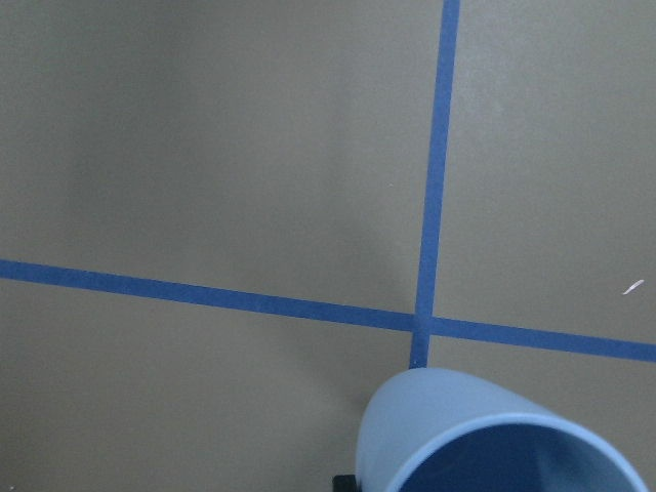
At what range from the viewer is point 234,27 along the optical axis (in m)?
0.26

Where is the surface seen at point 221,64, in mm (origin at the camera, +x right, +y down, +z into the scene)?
(-58, -101, 259)

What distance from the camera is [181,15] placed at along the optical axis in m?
0.26

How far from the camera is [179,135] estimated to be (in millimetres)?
256

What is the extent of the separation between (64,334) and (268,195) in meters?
0.13

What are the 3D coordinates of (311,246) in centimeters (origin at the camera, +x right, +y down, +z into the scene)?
(-0.9, -0.1, 25.4)

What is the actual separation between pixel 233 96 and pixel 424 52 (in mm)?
108

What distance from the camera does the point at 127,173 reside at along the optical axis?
25.3 cm

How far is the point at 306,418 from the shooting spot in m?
0.25

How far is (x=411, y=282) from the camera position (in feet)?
0.83

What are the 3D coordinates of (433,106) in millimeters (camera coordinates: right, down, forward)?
(57, -78, 262)

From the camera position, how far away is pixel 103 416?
24.2cm

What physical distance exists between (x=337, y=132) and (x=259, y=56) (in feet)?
0.20

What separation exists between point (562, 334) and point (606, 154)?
0.338ft

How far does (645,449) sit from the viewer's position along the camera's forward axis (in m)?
0.25

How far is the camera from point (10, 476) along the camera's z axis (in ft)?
0.78

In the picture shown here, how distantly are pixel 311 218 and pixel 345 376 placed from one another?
8.5cm

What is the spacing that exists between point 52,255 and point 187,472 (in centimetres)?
13.2
